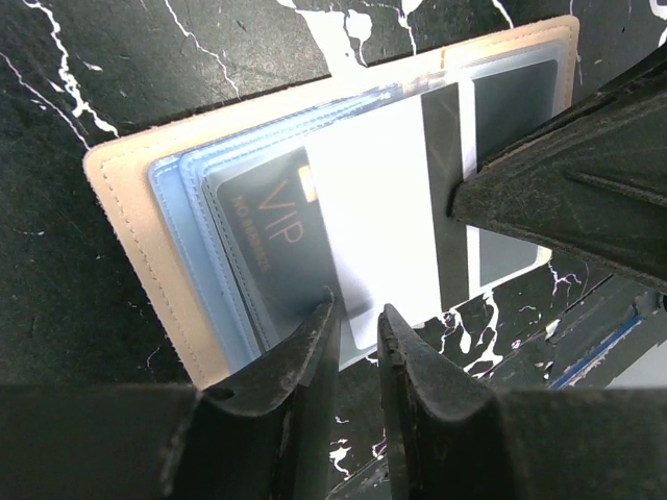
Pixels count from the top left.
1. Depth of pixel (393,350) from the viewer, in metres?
0.099
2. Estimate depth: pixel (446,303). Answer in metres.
0.178
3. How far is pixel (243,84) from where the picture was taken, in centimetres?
11.4
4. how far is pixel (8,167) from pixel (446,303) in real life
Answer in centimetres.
14.4
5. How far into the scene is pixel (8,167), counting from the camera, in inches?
4.0
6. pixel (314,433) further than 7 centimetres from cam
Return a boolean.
True
